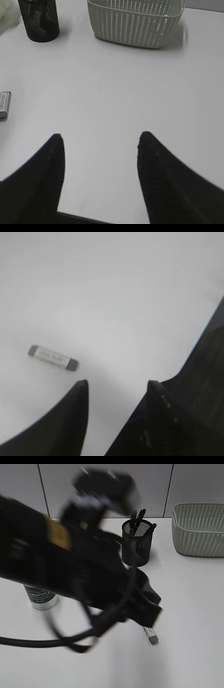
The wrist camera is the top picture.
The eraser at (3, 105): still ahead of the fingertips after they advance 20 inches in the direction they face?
no
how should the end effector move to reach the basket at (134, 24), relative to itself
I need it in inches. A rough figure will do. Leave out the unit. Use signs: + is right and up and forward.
(3, 1, 15)
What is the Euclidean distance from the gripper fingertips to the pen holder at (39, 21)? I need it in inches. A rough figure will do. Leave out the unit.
17
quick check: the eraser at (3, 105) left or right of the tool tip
left
